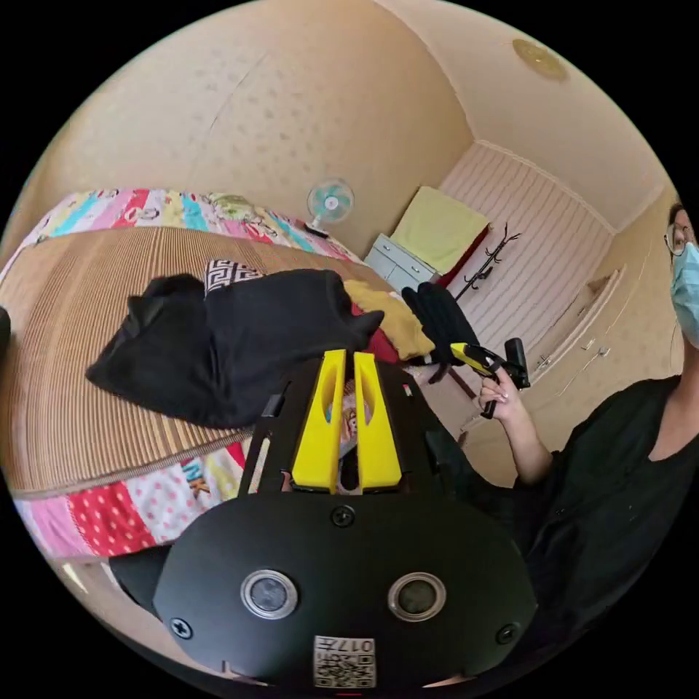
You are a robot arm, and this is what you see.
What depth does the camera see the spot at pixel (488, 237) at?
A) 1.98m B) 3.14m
A
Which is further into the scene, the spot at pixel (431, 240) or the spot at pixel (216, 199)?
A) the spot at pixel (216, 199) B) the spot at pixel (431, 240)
B
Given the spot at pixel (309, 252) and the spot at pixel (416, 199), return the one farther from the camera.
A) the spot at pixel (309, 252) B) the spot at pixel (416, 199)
B
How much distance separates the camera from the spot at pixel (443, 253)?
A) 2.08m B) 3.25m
A
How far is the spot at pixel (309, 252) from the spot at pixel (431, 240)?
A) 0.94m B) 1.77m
B
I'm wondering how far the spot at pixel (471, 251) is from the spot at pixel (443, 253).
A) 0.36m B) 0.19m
A
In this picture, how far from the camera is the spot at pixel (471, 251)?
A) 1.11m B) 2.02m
B
